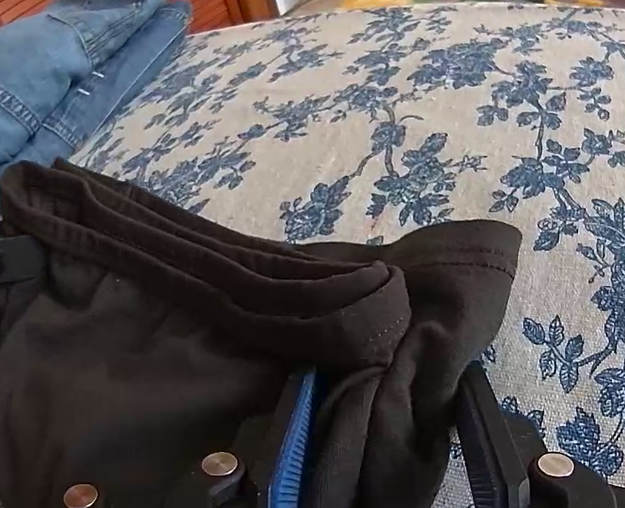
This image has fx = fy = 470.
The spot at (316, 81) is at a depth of 28.4 cm.
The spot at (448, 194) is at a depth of 17.9 cm.
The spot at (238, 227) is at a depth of 20.2 cm.
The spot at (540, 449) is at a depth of 7.6 cm.
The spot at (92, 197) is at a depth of 16.9 cm.
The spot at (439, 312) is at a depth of 11.2 cm.
